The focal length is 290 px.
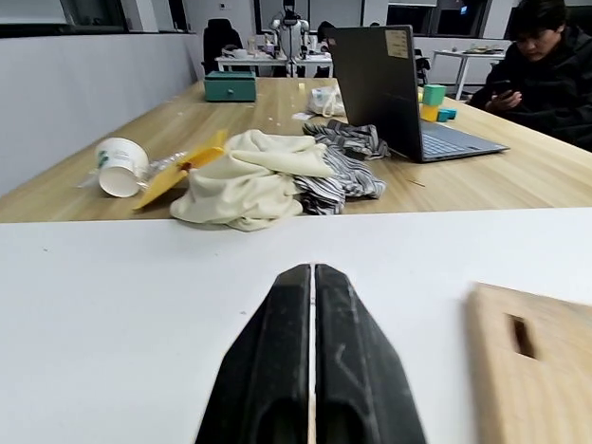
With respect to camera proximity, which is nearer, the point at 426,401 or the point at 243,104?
the point at 426,401

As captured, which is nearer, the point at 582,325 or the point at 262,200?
the point at 582,325

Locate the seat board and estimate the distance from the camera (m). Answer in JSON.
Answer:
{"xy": [537, 364], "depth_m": 0.176}

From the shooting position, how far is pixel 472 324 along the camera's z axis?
228 mm

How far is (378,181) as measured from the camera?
46.7cm

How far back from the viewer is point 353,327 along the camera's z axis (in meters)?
0.062

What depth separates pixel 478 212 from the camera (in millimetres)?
389

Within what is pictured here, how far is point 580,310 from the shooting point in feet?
0.704

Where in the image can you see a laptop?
(391, 90)

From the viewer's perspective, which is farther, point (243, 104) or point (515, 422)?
point (243, 104)

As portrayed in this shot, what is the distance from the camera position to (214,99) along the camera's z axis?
3.625 ft

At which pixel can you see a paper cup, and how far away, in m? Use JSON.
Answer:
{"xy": [121, 165], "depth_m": 0.448}

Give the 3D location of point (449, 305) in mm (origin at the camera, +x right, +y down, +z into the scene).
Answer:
(140, 76, 253)

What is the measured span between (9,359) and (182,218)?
0.204 meters

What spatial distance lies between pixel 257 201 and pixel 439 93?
74.7 cm

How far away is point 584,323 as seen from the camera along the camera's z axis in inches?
8.02

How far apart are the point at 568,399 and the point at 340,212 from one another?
31.0cm

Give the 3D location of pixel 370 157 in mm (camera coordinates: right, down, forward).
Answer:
(155, -134, 605)

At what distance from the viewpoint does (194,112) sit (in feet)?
3.052

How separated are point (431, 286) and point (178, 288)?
0.246 metres
